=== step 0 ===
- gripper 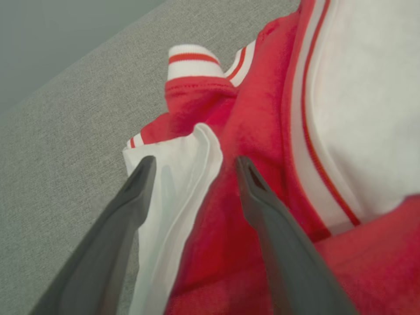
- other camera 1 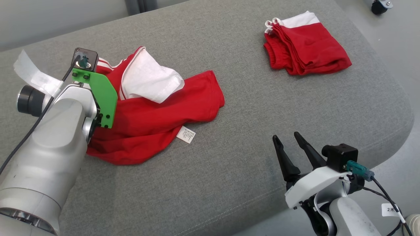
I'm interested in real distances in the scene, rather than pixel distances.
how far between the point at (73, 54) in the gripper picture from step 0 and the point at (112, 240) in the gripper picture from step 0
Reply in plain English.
The distance of the point at (73, 54) in the gripper picture from step 0 from the point at (112, 240) in the gripper picture from step 0 is about 50.3 centimetres.

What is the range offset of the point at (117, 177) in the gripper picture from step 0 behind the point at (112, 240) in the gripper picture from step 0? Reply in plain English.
Along the optical axis, the point at (117, 177) in the gripper picture from step 0 is offset behind the point at (112, 240) in the gripper picture from step 0 by 10.8 centimetres.

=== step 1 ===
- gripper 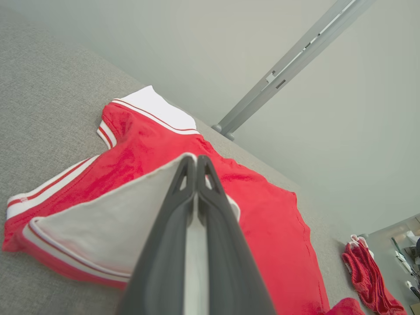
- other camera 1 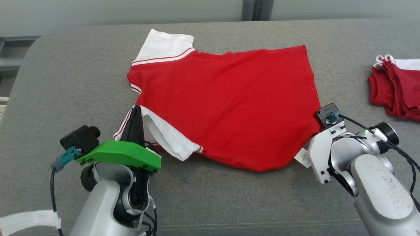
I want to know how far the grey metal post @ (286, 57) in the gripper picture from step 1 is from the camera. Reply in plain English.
The grey metal post @ (286, 57) in the gripper picture from step 1 has a depth from the camera of 65.1 centimetres.

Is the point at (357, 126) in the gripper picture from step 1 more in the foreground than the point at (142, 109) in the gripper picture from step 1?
no

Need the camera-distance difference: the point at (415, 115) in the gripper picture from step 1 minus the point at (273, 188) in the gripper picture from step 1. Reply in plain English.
The range offset of the point at (415, 115) in the gripper picture from step 1 beyond the point at (273, 188) in the gripper picture from step 1 is 32.6 centimetres.

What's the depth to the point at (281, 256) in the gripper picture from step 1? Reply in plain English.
The point at (281, 256) in the gripper picture from step 1 appears at a camera distance of 34.4 centimetres.

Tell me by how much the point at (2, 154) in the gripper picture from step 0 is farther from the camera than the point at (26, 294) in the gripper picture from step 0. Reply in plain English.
Compared with the point at (26, 294) in the gripper picture from step 0, the point at (2, 154) in the gripper picture from step 0 is farther from the lens by 4.7 centimetres.

